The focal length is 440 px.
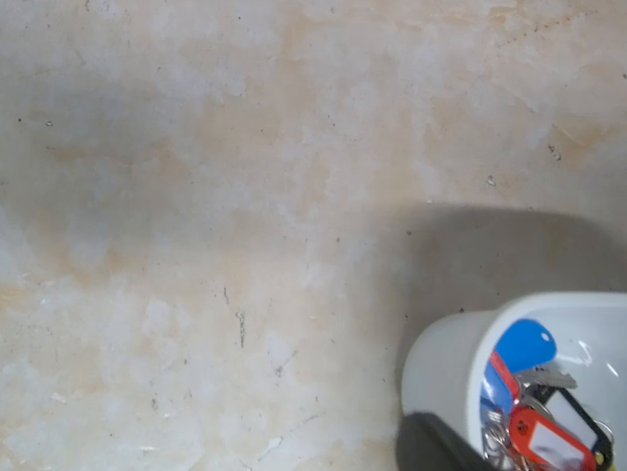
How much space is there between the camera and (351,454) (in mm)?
246

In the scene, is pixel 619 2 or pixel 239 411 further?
pixel 619 2

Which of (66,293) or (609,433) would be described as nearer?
(66,293)

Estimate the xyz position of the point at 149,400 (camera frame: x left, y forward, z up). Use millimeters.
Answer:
(80, 209, -75)

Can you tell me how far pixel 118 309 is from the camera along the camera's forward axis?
0.207m

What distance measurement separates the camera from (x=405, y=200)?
0.915 feet

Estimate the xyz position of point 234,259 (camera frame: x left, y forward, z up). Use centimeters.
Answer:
(4.4, 23.4, -1.2)

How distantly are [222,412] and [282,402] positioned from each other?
0.103 feet

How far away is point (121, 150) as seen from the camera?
0.709ft

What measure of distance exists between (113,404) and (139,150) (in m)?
0.120

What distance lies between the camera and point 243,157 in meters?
0.243

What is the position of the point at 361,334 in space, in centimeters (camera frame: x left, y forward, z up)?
(-2.2, 25.6, -4.9)

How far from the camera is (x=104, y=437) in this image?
198 mm

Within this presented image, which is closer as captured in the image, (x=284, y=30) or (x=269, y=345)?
(x=269, y=345)

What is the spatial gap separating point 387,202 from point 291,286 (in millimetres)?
76

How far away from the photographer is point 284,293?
242 mm

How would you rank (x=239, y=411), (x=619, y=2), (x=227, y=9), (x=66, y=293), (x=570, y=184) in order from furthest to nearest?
(x=619, y=2) → (x=570, y=184) → (x=227, y=9) → (x=239, y=411) → (x=66, y=293)

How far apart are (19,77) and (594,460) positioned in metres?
0.347

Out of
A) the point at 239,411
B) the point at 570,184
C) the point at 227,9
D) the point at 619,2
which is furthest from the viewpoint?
the point at 619,2

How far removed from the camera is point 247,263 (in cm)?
23.6

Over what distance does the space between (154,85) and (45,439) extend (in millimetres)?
175

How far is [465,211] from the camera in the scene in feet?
0.963

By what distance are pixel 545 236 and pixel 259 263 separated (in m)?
0.184
